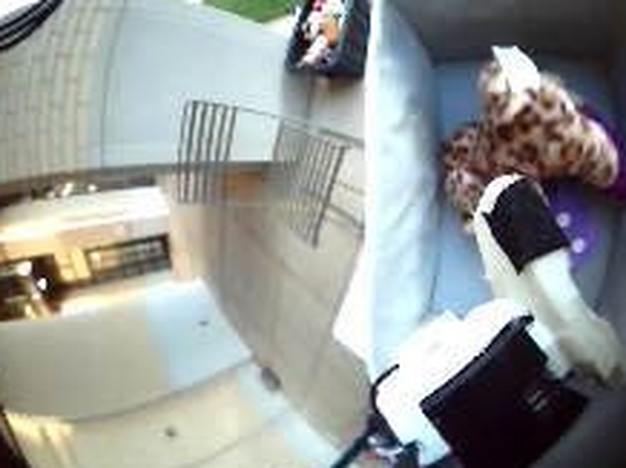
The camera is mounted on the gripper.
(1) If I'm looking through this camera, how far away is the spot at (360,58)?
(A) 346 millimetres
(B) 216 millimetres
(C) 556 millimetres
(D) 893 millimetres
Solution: (D)
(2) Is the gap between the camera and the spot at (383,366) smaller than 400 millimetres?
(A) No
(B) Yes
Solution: (B)
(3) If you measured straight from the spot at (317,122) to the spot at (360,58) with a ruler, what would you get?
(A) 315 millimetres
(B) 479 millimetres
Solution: (B)
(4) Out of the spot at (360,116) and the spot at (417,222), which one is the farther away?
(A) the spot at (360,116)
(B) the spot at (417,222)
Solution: (A)
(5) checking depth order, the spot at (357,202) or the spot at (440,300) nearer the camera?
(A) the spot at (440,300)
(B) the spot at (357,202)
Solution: (A)
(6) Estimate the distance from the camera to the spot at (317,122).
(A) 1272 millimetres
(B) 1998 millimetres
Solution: (A)
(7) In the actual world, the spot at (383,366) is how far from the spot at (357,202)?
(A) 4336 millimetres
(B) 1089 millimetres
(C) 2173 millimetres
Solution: (B)
